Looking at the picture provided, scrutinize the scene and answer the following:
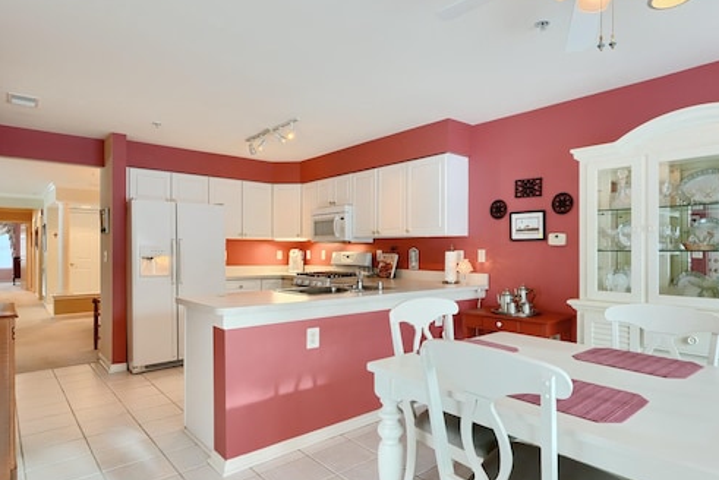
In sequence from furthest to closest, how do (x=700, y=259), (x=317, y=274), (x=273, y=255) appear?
(x=273, y=255)
(x=317, y=274)
(x=700, y=259)

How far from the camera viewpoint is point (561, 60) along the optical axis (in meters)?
2.55

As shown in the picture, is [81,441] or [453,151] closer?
[81,441]

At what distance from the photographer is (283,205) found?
5750mm

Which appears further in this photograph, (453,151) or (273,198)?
(273,198)

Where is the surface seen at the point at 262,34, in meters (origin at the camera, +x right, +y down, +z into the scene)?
(-0.50, -1.07, 2.36)

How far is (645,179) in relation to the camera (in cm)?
258

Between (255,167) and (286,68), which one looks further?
(255,167)

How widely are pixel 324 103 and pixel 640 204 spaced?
7.66 feet

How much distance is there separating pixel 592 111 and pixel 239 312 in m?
2.78

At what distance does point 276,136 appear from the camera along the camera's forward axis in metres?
4.45

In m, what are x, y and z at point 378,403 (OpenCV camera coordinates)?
(0.15, 1.18, 3.14)

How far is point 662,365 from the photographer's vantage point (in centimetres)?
164

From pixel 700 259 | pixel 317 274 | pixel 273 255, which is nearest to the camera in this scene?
pixel 700 259

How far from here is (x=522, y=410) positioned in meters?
1.26

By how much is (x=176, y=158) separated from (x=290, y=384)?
130 inches

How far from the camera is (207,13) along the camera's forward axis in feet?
7.13

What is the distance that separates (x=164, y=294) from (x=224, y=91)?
7.50ft

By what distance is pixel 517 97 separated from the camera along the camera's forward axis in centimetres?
321

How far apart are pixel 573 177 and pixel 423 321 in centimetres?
181

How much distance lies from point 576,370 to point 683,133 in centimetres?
171

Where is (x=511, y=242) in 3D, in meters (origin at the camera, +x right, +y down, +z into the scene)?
(1.30, 0.02, 3.62)

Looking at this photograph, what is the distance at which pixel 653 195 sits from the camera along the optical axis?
255 centimetres
